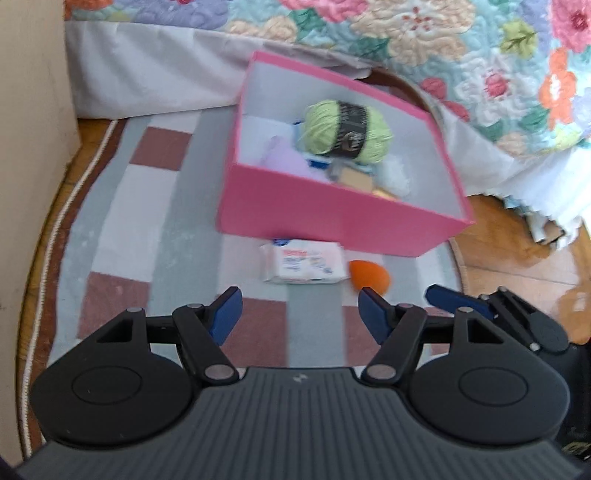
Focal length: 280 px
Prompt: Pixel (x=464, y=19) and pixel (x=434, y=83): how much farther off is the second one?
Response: 11.9 centimetres

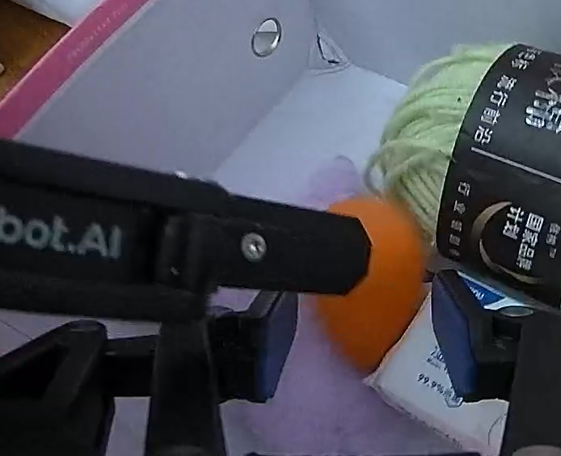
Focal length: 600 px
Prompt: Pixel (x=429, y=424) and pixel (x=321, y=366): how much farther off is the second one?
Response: 3.5 centimetres

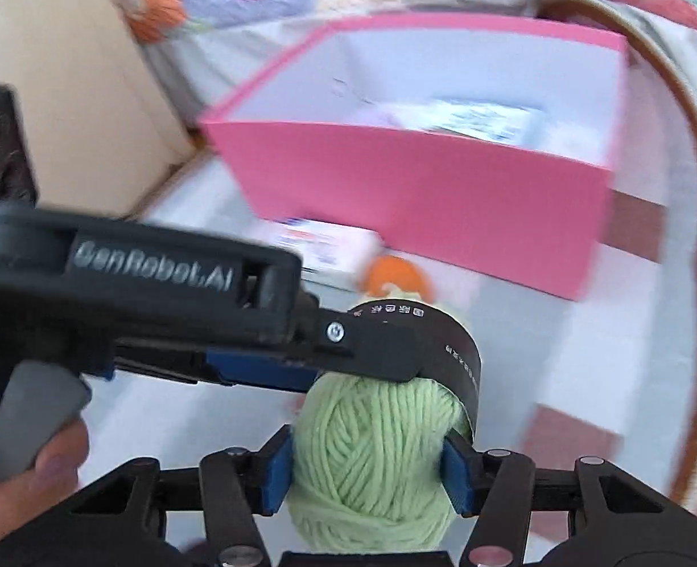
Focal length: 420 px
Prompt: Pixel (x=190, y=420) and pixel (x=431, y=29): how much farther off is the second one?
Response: 8.7 centimetres

